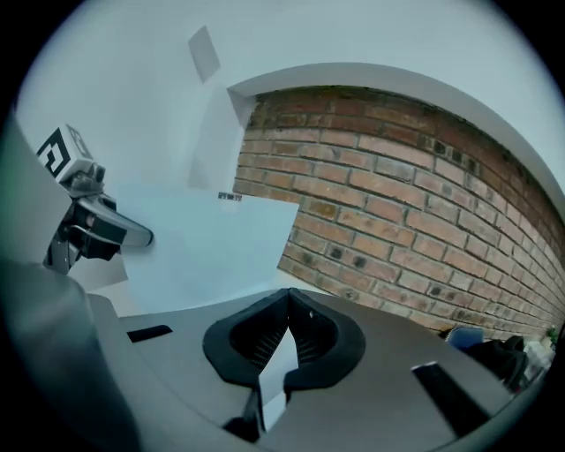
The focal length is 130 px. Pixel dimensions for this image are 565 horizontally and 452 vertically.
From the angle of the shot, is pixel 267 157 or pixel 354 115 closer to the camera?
pixel 354 115

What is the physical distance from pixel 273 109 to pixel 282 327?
664mm

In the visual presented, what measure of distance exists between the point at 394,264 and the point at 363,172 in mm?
289

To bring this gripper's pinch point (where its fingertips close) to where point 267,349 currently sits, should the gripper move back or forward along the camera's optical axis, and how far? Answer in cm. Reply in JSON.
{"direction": "back", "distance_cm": 3.0}

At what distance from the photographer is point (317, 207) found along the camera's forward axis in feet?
1.380

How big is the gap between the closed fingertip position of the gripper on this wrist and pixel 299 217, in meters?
0.357

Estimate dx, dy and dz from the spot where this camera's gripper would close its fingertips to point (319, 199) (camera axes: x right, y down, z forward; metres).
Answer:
(0.110, -0.133, 0.308)

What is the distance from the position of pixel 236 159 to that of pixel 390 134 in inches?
23.61

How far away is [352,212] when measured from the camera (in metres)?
0.373

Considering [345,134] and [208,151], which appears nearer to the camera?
[345,134]

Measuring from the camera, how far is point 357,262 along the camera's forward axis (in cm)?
37.9

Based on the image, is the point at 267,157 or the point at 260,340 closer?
the point at 260,340

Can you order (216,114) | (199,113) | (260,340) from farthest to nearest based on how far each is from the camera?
(216,114) > (199,113) > (260,340)

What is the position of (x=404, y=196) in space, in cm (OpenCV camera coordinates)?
(33.1, -8.1, 29.9)

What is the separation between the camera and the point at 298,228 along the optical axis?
45.6 centimetres

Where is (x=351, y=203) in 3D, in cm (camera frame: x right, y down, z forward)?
(19.3, -6.4, 37.2)

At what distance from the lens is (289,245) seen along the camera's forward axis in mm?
482

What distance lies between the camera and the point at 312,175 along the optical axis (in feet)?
1.363

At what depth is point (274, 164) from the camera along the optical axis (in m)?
0.475

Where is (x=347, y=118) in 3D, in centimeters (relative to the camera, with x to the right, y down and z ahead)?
(19.3, -34.0, 33.8)

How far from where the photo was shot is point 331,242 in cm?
41.1

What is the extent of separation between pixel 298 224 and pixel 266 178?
220mm

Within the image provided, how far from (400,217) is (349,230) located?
6.12 inches

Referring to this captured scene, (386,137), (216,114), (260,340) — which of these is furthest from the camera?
(216,114)

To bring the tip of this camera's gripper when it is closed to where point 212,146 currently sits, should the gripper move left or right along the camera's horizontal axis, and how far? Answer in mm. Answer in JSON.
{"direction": "left", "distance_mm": 288}

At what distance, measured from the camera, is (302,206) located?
0.443 m

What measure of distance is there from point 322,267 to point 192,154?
61.9cm
